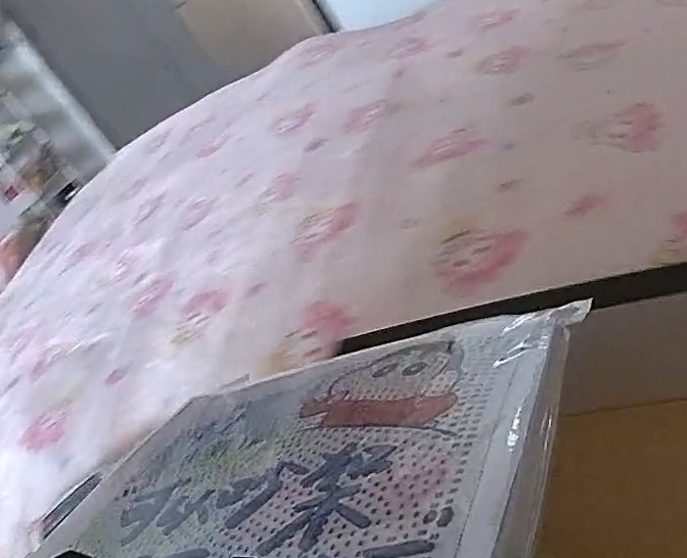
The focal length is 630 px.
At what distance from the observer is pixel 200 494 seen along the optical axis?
174 mm

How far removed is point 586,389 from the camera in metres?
0.309

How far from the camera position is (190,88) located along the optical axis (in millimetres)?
2720

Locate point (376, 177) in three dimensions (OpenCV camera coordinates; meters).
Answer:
(0.035, -0.111, 0.684)

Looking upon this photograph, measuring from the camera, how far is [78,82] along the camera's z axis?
2.841 metres

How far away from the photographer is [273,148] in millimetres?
898

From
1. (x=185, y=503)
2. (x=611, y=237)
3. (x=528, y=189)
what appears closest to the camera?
(x=185, y=503)

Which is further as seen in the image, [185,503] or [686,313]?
[686,313]

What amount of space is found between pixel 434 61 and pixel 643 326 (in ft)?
2.275

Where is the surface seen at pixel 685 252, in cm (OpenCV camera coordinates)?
(22.4, -2.6, 37.8)

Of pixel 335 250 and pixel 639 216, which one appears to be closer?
pixel 639 216

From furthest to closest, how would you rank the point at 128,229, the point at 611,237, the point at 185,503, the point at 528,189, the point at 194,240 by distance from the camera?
the point at 128,229, the point at 194,240, the point at 528,189, the point at 611,237, the point at 185,503

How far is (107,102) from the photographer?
2886 mm

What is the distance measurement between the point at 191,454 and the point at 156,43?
277.1cm

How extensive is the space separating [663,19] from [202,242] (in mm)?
629

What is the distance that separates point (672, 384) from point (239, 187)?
0.690 m

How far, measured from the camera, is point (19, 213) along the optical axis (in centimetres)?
252.0

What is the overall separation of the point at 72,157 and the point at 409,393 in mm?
3007

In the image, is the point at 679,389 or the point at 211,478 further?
the point at 679,389

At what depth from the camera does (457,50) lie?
88.4cm

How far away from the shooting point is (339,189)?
697mm

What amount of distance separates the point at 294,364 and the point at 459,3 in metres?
0.791

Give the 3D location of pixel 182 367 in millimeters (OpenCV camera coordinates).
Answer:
(-159, 83, 606)
